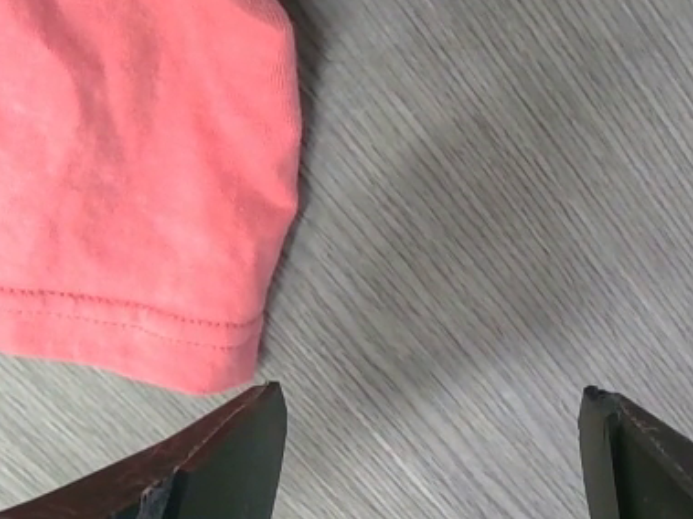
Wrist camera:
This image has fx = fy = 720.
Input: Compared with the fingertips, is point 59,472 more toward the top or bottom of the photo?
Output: Point 59,472 is nearer the bottom of the photo than the fingertips.
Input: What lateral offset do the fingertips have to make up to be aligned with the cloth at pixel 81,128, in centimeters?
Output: Best guess: 8.0 centimeters left.
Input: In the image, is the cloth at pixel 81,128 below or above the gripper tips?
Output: The cloth at pixel 81,128 appears above the gripper tips in the image.
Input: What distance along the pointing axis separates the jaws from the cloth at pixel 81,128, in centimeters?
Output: Something like 5.4 centimeters.
